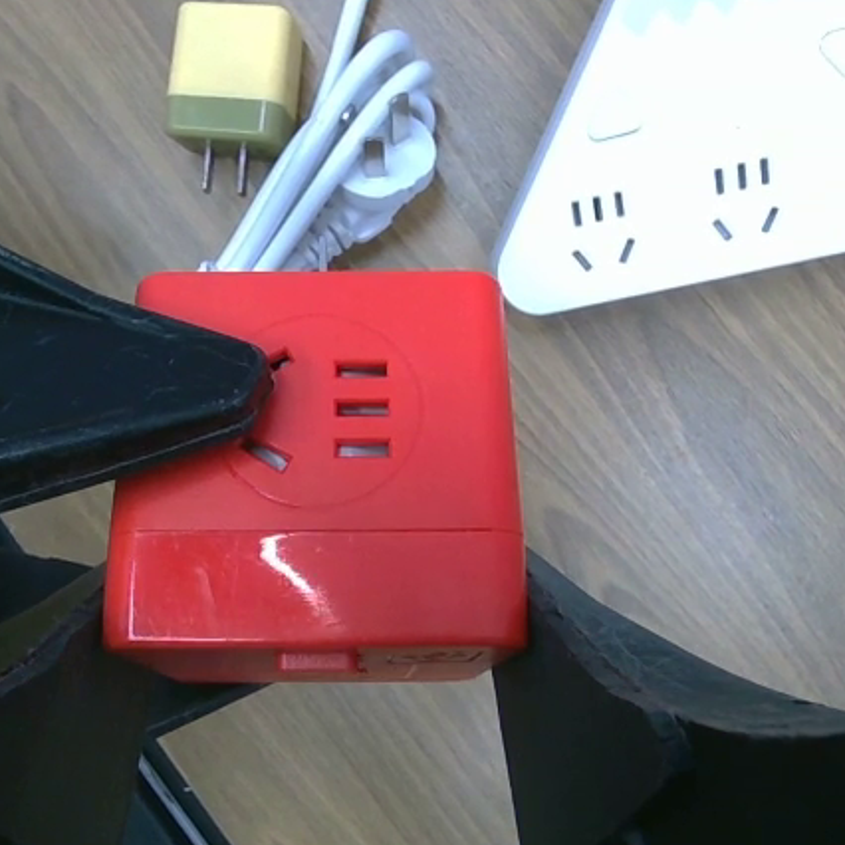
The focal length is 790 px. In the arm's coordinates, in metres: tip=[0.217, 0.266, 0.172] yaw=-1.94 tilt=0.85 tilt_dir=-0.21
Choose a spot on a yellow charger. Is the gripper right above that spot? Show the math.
Yellow charger: at (237, 50)
Spot straight below the gripper: (414, 485)
Error right in the image ≈ -0.056 m
Error up in the image ≈ 0.154 m
Image right, in the arm's axes = (cos(yaw), sin(yaw)) = (cos(-1.94), sin(-1.94)) = (-0.361, -0.933)
Image up, in the arm's axes = (-sin(yaw), cos(yaw)) = (0.933, -0.361)
Move = error right * image right + error up * image up = -0.056 * (-0.361, -0.933) + 0.154 * (0.933, -0.361) = (0.164, -0.003) m
Goal = tip + move = (0.217, 0.266) + (0.164, -0.003) = (0.381, 0.263) m
Distance to move = sqrt(0.164^2 + (-0.003)^2) = 0.164 m
Lined up (within 0.02 m)? 0.164 >= 0.02, so no
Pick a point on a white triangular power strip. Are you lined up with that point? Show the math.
White triangular power strip: at (752, 120)
Spot straight below the gripper: (414, 485)
Error right in the image ≈ 0.105 m
Error up in the image ≈ 0.109 m
Image right, in the arm's axes = (cos(yaw), sin(yaw)) = (cos(-1.94), sin(-1.94)) = (-0.361, -0.933)
Image up, in the arm's axes = (-sin(yaw), cos(yaw)) = (0.933, -0.361)
Move = error right * image right + error up * image up = 0.105 * (-0.361, -0.933) + 0.109 * (0.933, -0.361) = (0.064, -0.137) m
Goal = tip + move = (0.217, 0.266) + (0.064, -0.137) = (0.281, 0.129) m
Distance to move = sqrt(0.064^2 + (-0.137)^2) = 0.151 m
Lined up (within 0.02 m)? 0.151 >= 0.02, so no
